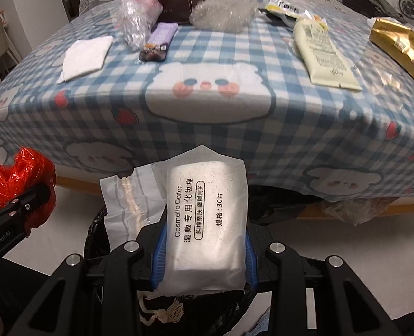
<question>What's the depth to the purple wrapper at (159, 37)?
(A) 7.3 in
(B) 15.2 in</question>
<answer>A</answer>
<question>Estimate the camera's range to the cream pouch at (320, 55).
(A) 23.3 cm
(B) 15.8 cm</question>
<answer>B</answer>
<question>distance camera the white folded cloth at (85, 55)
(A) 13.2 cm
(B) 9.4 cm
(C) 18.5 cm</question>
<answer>C</answer>
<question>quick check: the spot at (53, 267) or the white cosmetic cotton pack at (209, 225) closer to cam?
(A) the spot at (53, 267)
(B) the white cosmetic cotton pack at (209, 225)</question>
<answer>B</answer>
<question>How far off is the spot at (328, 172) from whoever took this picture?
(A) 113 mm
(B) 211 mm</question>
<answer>B</answer>
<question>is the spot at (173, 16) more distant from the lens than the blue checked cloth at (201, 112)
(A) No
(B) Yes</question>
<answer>B</answer>
